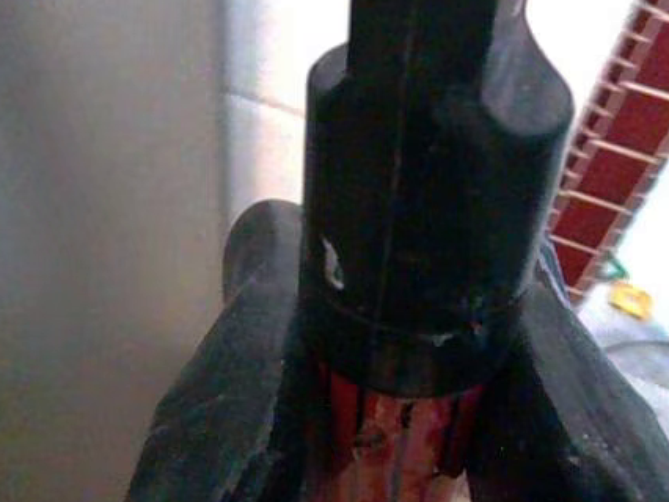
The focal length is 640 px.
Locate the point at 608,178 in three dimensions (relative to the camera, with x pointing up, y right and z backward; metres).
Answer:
(0.053, 0.201, -0.462)

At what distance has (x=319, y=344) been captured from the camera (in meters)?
0.067

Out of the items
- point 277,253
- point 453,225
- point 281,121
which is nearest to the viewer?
point 453,225

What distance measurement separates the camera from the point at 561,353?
6.5cm

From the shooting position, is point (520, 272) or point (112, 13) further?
point (112, 13)

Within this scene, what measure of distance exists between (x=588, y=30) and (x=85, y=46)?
0.306 meters

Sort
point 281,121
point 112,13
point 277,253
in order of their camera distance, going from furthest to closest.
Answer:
point 281,121, point 112,13, point 277,253

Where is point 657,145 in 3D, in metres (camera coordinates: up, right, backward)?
(0.073, 0.222, -0.431)

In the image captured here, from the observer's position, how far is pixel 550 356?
64 millimetres

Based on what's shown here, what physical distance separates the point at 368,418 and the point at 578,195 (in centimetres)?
45.4

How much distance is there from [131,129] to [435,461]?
1.079ft

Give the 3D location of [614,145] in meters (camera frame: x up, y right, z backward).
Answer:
(0.075, 0.198, -0.444)

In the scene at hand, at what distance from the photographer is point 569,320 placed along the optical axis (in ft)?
0.229

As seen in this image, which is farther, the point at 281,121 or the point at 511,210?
the point at 281,121

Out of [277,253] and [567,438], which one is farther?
[277,253]

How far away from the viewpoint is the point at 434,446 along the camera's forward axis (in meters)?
0.072

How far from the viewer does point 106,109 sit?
0.330 metres

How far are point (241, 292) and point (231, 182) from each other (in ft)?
1.860

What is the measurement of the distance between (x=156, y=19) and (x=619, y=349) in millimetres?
911

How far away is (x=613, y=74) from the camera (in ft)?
1.362

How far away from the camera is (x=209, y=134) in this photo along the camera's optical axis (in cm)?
45.7

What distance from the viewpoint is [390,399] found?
0.067 metres
